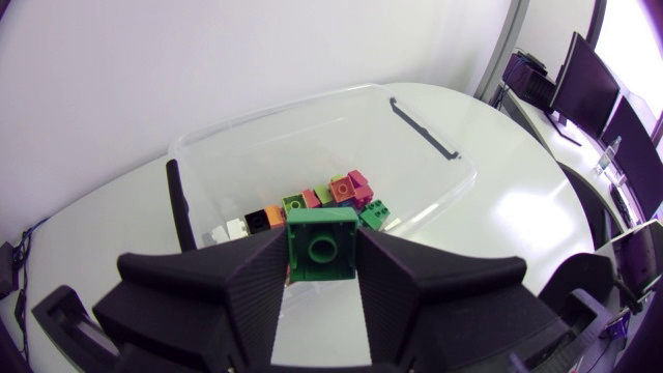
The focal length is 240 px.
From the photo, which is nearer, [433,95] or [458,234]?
[458,234]

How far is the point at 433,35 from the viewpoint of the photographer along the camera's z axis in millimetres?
697

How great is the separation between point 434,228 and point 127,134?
0.604 metres

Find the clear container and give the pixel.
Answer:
(260, 146)

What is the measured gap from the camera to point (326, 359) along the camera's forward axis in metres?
0.222

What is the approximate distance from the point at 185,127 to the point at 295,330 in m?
0.427

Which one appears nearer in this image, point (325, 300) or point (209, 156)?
point (209, 156)

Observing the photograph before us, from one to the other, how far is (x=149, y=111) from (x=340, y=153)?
368 mm

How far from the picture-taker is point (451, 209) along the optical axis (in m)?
0.393

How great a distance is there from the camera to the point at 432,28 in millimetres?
664

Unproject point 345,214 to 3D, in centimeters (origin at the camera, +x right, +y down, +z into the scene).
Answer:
(1.1, 2.1, 10.5)

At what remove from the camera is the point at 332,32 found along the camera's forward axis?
48.3 centimetres

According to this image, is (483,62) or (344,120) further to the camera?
(483,62)

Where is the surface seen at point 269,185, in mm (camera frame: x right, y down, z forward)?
(-72, 24, 320)

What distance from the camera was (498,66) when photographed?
642 mm

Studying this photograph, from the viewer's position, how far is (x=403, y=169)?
315 millimetres

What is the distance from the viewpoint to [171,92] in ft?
1.184

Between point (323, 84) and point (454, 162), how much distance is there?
434mm
